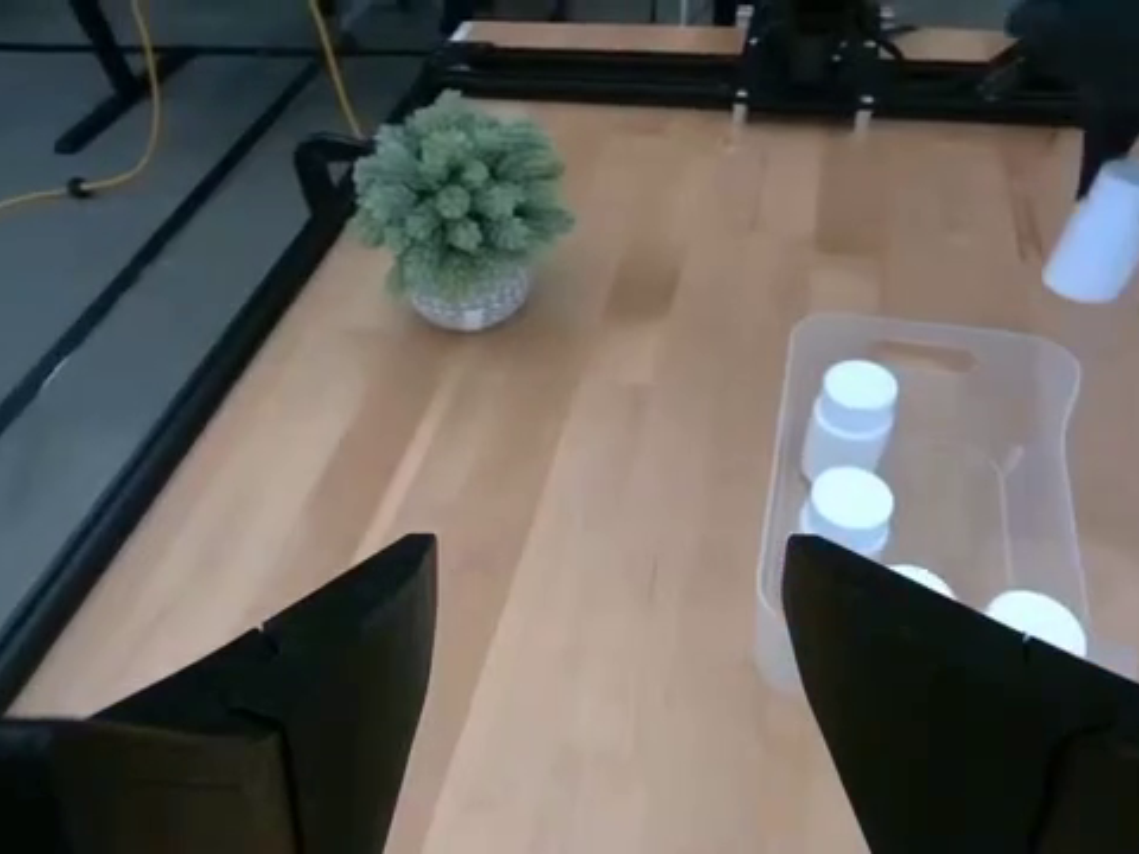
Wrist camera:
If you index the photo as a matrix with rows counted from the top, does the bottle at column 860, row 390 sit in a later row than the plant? yes
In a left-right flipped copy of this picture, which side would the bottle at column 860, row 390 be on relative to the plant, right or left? left
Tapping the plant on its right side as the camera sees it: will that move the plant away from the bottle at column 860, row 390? yes
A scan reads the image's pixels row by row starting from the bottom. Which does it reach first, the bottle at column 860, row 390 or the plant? the bottle
